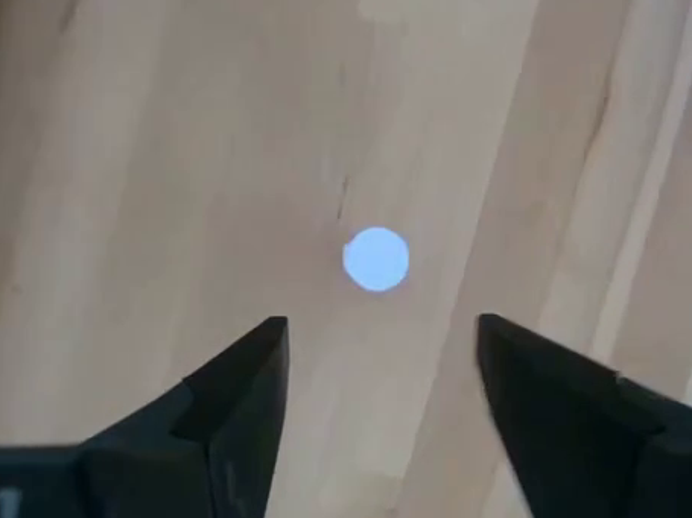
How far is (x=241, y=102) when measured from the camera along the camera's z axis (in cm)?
25.9

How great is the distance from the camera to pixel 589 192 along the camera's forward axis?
0.273 metres

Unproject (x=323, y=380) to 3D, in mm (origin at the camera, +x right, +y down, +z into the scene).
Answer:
(-13, 66, 267)

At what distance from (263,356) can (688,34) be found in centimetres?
31.0

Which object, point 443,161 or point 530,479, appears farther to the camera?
point 443,161

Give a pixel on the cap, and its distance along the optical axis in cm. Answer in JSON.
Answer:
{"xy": [376, 260], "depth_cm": 20.5}

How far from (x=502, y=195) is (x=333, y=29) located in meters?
0.126

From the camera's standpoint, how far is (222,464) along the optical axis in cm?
6.6

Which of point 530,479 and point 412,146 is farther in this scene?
point 412,146

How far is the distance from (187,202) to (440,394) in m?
0.171

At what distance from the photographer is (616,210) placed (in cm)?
27.5

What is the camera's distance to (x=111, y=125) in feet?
0.835

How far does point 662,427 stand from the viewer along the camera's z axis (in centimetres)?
6.2

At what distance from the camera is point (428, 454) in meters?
0.272

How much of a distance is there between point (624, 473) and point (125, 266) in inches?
9.78

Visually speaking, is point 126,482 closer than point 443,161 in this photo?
Yes

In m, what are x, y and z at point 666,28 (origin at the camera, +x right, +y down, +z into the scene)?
(0.176, -0.127, 0.273)

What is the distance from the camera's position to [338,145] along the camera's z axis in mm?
263
